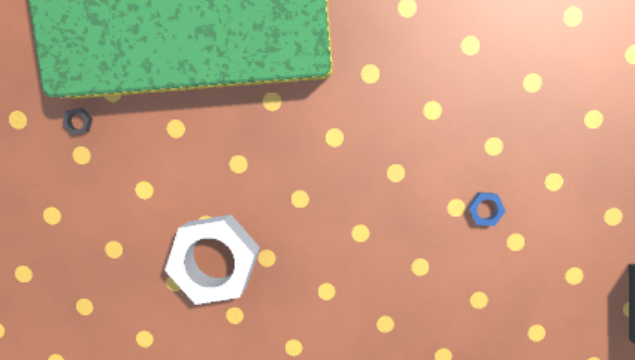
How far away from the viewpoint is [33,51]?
29.3 cm

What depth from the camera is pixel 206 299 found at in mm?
281

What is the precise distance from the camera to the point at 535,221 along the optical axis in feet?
0.945

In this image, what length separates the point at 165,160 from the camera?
0.294 meters

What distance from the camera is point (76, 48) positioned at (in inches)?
10.41

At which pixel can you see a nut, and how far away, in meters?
[490, 218], 0.284 meters
